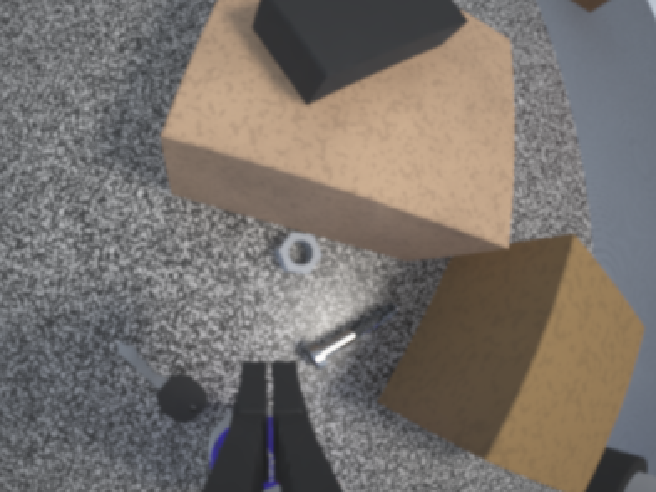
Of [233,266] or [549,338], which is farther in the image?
[233,266]

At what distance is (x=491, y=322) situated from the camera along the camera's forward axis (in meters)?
0.170

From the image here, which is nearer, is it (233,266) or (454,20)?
(454,20)

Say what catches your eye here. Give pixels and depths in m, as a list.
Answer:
- box (353,24): 0.107 m
- key (169,389): 0.170 m
- nut (307,245): 0.198 m
- bolt (347,337): 0.195 m

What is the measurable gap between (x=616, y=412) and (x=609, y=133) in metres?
2.332

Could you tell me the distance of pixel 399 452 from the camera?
21.2 centimetres

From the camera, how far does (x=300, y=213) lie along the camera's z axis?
165mm

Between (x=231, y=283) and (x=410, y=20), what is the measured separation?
0.469 feet

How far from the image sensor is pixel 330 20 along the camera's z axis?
0.343ft

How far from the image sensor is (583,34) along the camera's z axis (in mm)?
1868

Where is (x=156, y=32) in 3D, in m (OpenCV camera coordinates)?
(-0.097, -0.124, 0.185)

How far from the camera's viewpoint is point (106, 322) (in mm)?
165

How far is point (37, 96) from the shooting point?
159 millimetres

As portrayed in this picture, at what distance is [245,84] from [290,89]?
1.5cm

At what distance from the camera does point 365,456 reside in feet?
0.672

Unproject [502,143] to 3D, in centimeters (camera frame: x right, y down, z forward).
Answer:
(7.6, -4.3, 15.2)

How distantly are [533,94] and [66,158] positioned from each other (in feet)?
1.136
